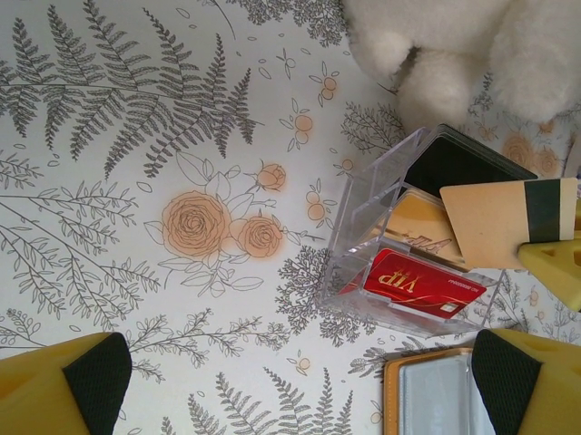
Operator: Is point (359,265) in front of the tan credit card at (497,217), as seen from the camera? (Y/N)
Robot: N
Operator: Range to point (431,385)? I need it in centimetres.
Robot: The depth is 26.1 cm.
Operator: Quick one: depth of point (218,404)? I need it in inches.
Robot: Looks like 8.4 in.
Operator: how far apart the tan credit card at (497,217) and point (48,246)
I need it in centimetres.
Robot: The distance is about 23.8 cm.
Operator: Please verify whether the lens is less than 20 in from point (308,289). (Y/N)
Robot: Y
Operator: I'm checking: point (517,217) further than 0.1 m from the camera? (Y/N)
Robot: Y
